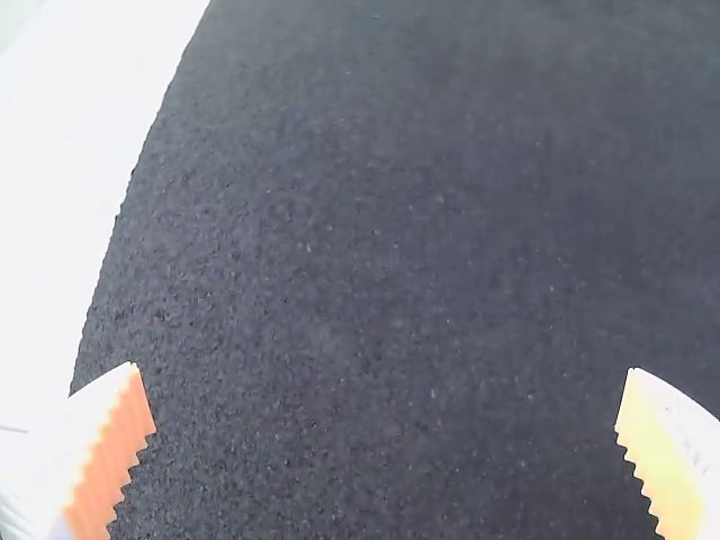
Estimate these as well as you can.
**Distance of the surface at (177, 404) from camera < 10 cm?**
no

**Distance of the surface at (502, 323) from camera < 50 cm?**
yes

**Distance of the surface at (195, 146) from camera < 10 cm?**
no

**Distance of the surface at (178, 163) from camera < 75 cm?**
yes

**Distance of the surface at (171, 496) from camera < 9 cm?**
no

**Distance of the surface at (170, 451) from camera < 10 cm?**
no

